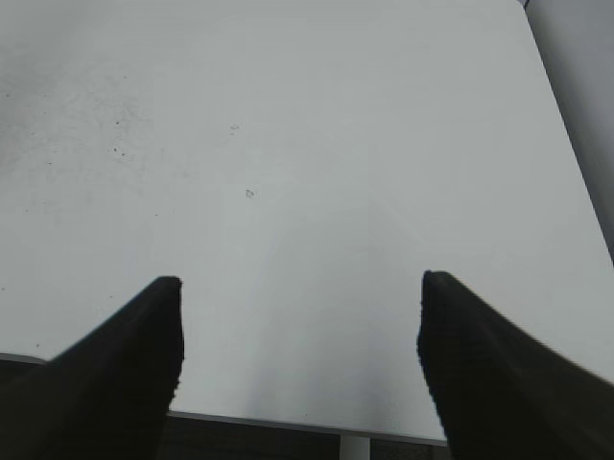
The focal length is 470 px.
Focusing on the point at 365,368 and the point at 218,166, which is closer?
the point at 365,368

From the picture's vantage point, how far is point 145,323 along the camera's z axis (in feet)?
0.307

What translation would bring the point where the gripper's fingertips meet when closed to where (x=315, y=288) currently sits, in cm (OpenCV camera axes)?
(0.6, 3.3, 23.9)

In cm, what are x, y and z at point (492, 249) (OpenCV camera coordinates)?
(15.3, 3.1, 39.6)

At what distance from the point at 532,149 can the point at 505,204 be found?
8.5 cm

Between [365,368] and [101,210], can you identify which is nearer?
[365,368]

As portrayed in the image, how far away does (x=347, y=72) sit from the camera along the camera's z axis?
0.519 meters

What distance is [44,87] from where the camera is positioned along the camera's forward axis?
465 mm

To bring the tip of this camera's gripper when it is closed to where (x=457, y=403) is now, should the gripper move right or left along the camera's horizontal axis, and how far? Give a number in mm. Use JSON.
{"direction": "right", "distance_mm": 32}

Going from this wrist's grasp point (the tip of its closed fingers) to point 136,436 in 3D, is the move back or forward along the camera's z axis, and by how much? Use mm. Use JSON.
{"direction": "back", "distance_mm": 31}

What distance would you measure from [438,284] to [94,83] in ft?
1.518

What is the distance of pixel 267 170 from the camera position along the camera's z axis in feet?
1.397

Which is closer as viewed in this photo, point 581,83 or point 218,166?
point 218,166

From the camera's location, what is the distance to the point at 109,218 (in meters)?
0.382

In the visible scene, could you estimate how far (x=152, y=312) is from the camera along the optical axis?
9.7cm

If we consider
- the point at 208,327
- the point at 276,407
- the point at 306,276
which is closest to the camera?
the point at 276,407

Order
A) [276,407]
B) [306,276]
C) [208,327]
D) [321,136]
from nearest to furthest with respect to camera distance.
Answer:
[276,407] → [208,327] → [306,276] → [321,136]

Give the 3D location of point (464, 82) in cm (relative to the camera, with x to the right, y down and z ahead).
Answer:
(17.2, -14.4, 52.4)

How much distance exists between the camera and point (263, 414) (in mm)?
306

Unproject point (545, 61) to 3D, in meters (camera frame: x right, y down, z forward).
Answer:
(0.295, -0.189, 0.593)

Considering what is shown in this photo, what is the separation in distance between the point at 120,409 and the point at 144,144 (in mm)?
382

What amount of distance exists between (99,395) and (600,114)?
1.818 ft

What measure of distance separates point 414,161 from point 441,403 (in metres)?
0.359

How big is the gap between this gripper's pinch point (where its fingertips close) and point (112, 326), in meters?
0.047

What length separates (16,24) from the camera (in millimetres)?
520

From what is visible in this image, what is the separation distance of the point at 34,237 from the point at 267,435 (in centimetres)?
23.1

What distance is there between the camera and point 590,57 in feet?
1.723
